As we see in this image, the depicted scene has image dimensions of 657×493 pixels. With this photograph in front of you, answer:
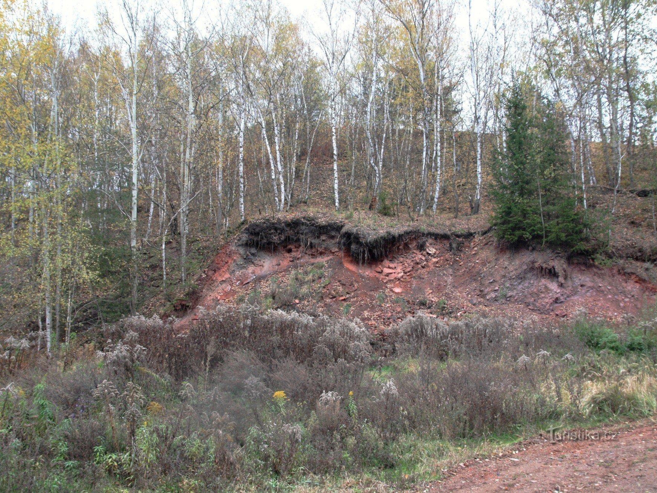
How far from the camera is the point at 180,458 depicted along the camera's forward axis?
179 inches

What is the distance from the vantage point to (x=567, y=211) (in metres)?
13.1

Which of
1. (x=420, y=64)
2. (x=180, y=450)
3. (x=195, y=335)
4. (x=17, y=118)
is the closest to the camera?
(x=180, y=450)

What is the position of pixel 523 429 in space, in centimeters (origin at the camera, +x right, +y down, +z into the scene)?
(259, 244, 572)

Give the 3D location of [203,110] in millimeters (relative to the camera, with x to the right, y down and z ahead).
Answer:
(-5715, -6195, 19231)

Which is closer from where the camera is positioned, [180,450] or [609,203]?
[180,450]

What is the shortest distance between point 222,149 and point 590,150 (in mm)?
16655

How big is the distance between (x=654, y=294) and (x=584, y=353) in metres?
6.26

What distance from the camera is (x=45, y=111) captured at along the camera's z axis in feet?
51.5

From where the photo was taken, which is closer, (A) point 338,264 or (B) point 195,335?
(B) point 195,335

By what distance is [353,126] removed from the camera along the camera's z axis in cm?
2868

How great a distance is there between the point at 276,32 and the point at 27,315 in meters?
16.9

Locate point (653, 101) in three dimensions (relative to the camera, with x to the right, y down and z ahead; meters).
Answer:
(10.61, -4.72, 14.14)

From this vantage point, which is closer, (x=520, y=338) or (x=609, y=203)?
(x=520, y=338)

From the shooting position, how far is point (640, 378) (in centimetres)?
677

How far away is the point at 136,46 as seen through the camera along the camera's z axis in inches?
667

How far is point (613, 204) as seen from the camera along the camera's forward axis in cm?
1474

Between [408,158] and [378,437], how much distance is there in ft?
61.9

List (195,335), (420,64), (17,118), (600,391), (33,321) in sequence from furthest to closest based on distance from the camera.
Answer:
(420,64), (33,321), (17,118), (195,335), (600,391)

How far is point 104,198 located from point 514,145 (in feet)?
53.8

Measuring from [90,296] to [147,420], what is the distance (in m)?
12.0

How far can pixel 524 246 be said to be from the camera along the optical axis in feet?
48.0

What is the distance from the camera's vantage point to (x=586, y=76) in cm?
1664
